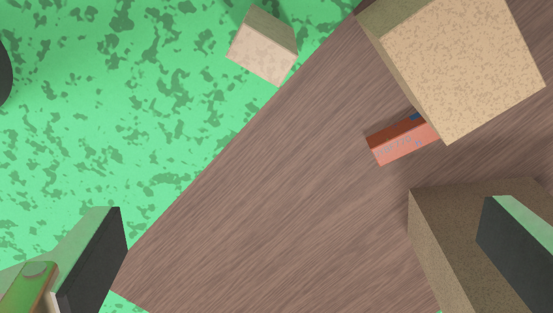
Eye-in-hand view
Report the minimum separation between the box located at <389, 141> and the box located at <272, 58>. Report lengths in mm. 100
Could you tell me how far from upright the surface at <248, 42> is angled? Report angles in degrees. 90
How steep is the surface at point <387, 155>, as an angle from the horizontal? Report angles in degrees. 0
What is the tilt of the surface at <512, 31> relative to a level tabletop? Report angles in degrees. 0
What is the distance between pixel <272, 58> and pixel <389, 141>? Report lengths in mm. 135
